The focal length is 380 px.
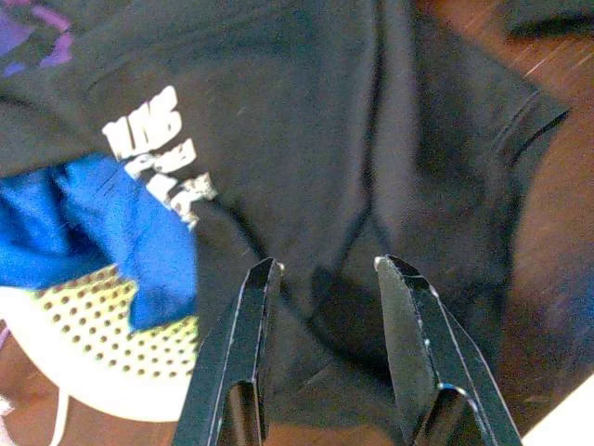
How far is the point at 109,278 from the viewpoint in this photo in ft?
0.874

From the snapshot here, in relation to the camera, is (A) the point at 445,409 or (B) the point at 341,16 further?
(B) the point at 341,16

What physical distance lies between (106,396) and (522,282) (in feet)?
0.777

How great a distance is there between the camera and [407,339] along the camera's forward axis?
3.17 inches

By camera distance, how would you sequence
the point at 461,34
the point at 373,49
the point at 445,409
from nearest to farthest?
1. the point at 445,409
2. the point at 373,49
3. the point at 461,34

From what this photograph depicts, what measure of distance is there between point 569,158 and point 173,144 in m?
0.183

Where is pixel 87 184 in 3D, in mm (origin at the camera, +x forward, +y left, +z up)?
(219, 123, 21)

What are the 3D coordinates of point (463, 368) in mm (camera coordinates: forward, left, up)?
(67, -29, -26)

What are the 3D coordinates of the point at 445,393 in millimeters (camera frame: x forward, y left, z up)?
(66, -25, -30)

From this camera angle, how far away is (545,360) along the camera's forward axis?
162 millimetres

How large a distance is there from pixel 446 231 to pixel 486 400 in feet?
0.374

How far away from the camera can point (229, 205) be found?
183 millimetres

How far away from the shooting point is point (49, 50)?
0.646 feet

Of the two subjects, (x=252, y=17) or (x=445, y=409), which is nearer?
(x=445, y=409)

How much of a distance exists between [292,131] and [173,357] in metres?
0.160

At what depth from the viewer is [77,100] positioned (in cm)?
19.3

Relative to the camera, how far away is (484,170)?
0.594 feet

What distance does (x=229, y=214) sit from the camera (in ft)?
0.589

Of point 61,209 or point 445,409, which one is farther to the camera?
point 61,209

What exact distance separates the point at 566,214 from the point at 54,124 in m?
0.261

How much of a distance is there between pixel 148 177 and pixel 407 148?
0.130 meters

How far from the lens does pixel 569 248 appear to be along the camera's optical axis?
0.163 m

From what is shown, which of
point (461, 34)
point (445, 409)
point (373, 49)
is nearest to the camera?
point (445, 409)
